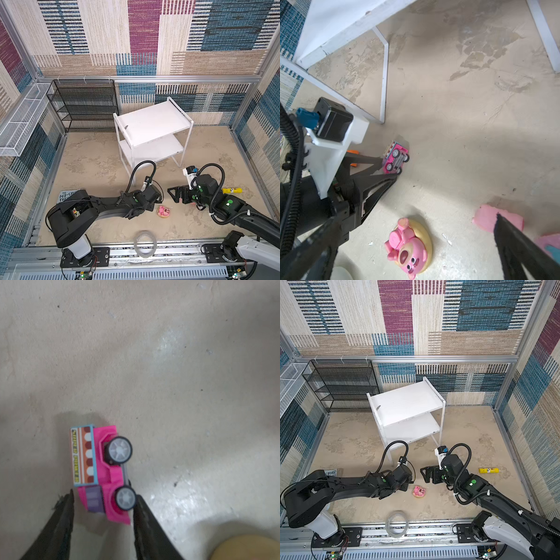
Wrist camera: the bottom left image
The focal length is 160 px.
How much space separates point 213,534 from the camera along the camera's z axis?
0.119 metres

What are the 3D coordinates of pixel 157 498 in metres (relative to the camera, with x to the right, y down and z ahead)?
(0.010, 0.049, 0.112)

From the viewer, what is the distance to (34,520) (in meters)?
0.090

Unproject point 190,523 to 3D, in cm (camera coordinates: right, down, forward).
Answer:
(3.1, 6.3, 11.6)

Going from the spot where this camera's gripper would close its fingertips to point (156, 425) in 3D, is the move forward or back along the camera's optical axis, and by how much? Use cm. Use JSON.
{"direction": "forward", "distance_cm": 2.5}

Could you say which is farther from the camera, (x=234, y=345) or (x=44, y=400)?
(x=234, y=345)

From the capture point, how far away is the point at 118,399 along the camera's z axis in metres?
0.113

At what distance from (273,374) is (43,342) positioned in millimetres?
176

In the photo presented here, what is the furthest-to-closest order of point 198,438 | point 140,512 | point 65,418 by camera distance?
point 198,438 → point 65,418 → point 140,512

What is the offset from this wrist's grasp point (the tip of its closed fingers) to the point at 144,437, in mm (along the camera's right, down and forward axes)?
(25, -37, 22)

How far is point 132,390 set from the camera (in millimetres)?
116

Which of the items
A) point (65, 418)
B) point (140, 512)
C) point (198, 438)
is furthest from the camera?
point (198, 438)

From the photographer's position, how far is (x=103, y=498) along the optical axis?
80mm

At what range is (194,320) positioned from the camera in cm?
13.5

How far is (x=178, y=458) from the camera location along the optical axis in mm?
119

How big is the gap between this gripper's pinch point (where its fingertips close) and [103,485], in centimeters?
2.2

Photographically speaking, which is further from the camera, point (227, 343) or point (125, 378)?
point (227, 343)

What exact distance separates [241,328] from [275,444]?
85mm

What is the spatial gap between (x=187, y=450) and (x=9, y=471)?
0.122m

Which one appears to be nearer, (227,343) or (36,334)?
(36,334)

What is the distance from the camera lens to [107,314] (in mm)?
118

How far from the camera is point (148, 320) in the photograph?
0.411ft

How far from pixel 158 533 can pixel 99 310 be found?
0.138 meters

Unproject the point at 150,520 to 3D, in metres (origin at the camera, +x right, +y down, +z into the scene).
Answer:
(0.003, 0.042, 0.075)

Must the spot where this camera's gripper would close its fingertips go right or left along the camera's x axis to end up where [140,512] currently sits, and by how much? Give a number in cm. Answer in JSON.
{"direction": "right", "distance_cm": 2.2}

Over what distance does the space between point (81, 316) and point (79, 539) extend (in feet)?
0.485

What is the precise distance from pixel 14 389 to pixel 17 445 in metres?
0.038
